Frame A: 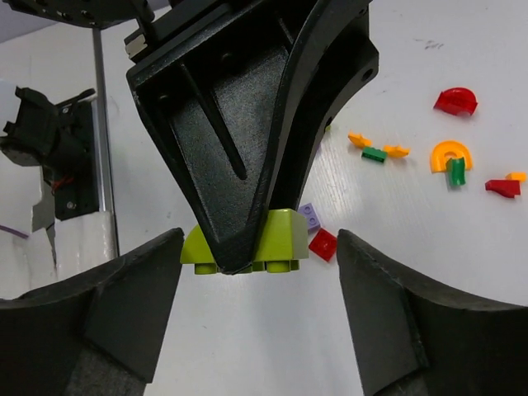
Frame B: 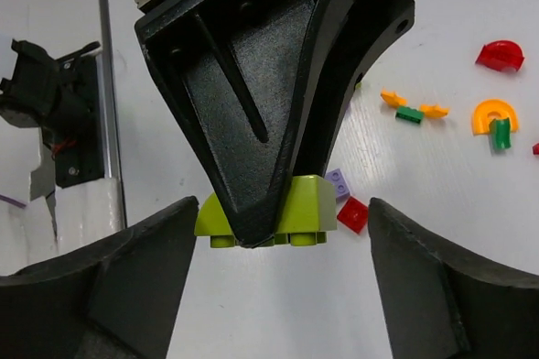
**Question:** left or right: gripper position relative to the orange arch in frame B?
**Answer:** left

